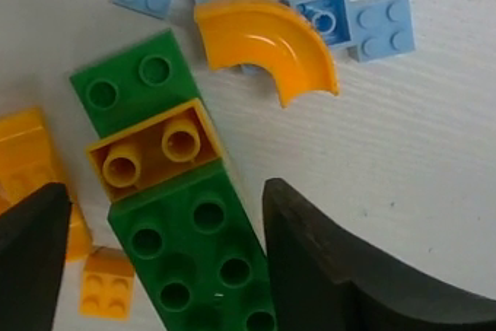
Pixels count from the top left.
The small yellow lego @ 105,296 wider than 40 mm?
Options: No | Yes
No
With the green brick @ 184,231 as the goal, is the required motion of the small yellow lego @ 105,296 to the left or to the right in the image?
Options: left | right
right
In image coordinates, must the small yellow lego @ 105,296 move up or down to reach the green brick @ 184,231?
Options: up | down
up
